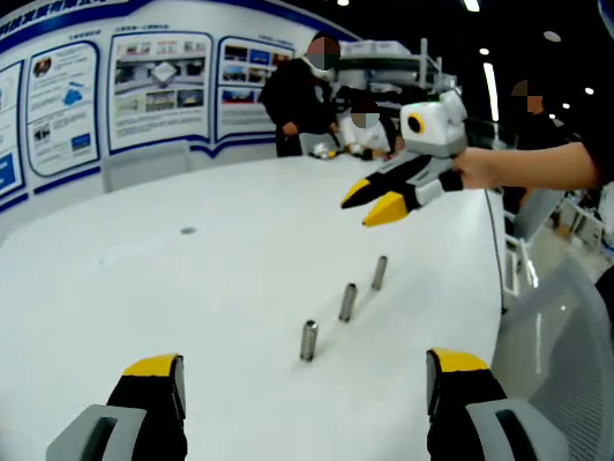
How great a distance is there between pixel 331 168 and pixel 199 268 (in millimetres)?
929

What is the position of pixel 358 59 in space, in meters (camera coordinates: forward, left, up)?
(2.208, -0.581, 1.909)

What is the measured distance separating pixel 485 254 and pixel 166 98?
2.298m

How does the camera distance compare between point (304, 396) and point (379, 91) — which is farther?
point (379, 91)

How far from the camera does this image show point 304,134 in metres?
1.538

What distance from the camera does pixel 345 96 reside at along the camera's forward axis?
97.50 inches

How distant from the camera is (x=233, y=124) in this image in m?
2.210

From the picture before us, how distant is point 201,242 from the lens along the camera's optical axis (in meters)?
0.461

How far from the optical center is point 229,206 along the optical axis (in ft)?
2.092

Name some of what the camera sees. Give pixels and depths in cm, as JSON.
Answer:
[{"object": "table", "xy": [260, 236], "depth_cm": 49.7}]

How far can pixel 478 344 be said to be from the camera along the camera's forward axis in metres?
0.256

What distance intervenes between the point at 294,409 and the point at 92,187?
2146mm

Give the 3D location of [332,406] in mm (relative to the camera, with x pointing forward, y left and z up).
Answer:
(195, -27, -172)

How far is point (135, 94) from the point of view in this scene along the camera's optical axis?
1.386 m

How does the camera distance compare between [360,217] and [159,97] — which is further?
[159,97]

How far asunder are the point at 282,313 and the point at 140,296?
22.2 centimetres

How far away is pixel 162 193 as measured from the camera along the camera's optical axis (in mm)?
729
